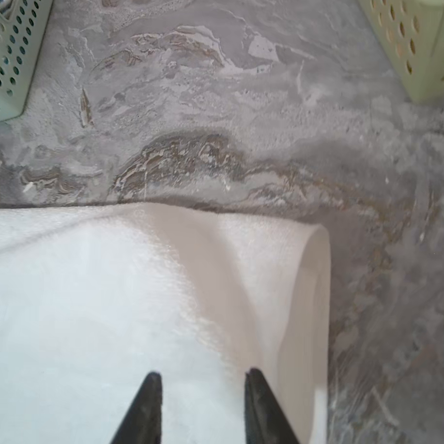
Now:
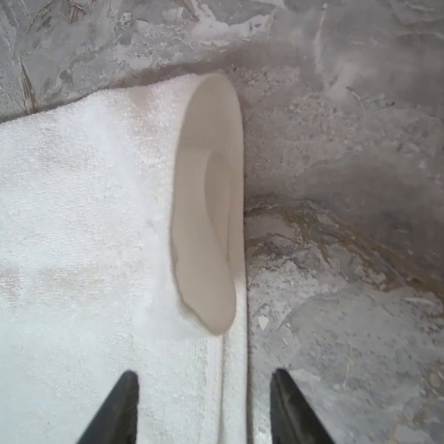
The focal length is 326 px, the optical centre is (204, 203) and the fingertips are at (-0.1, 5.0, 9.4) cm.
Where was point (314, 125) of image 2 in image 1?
[297, 120]
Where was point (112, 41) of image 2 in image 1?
[160, 76]
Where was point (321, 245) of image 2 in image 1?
[302, 187]
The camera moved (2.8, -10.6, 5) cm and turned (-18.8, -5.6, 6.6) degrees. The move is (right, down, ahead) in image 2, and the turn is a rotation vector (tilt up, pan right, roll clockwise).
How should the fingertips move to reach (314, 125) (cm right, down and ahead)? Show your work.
In image 1: (297, 120)
Lens distortion: small
Without the rotation = (297, 120) rotated by (18.8, 5.6, -6.6) degrees = (332, -30)
Shift in y = -30 − 125 = -155 px
Pixels from centre = -30 − 203 = -233 px
Depth = (focal length × move down − pixels from centre × move ahead) ÷ shift = (326 × (-10.6) − (-233) × 5) ÷ (-155) = (-3455.6 − (-1165)) ÷ (-155) = -2290.6 ÷ (-155) = 14.8 cm
Right of the camera ≈ 5.0 cm
Down from the camera ≈ -3.3 cm
From the fingertips = (right, down, depth) − fingertips = (5.0, -3.3, 14.8) − (-0.1, 5.0, 9.4) = (5.1, -8.3, 5.4) cm
Would the fingertips close on that exact spot? no
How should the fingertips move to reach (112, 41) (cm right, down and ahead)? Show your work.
In image 1: (160, 76)
Lens distortion: small
Without the rotation = (160, 76) rotated by (18.8, 5.6, -6.6) degrees = (162, -63)
Shift in y = -63 − 41 = -104 px
Pixels from centre = -63 − 203 = -266 px
Depth = (focal length × move down − pixels from centre × move ahead) ÷ shift = (326 × (-10.6) − (-266) × 5) ÷ (-104) = (-3455.6 − (-1330)) ÷ (-104) = -2125.6 ÷ (-104) = 20.4 cm
Right of the camera ≈ -5.8 cm
Down from the camera ≈ -9.5 cm
From the fingertips = (right, down, depth) − fingertips = (-5.8, -9.5, 20.4) − (-0.1, 5.0, 9.4) = (-5.7, -14.5, 11.0) cm
Would the fingertips close on that exact spot? no
